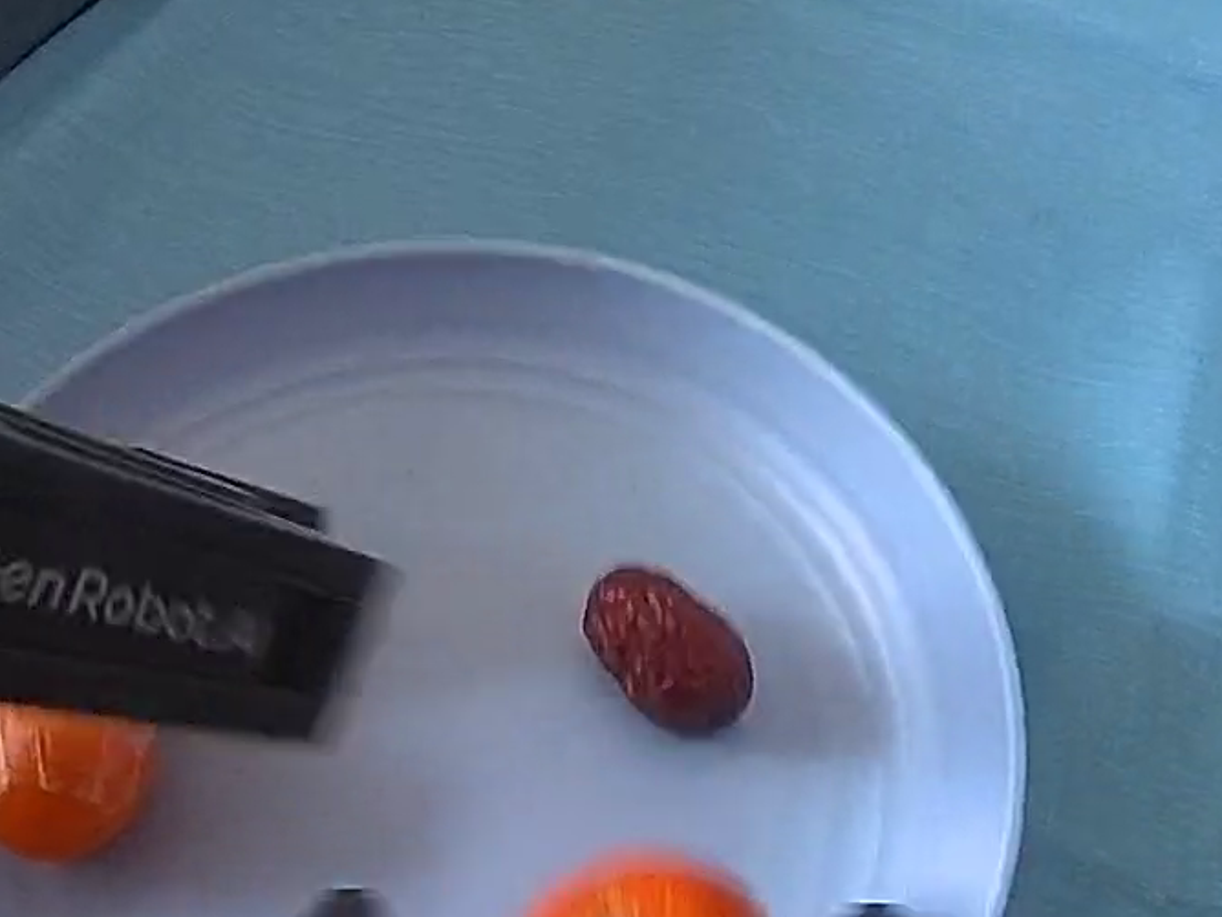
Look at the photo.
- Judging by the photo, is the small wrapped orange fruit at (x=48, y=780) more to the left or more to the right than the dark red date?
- left
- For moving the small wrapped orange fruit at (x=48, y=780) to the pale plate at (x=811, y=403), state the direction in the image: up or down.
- up
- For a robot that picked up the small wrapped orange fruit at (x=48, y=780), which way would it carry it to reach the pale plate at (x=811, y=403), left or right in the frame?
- right
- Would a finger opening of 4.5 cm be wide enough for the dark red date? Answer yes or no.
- yes
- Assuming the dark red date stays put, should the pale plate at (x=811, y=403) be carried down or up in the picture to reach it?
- down
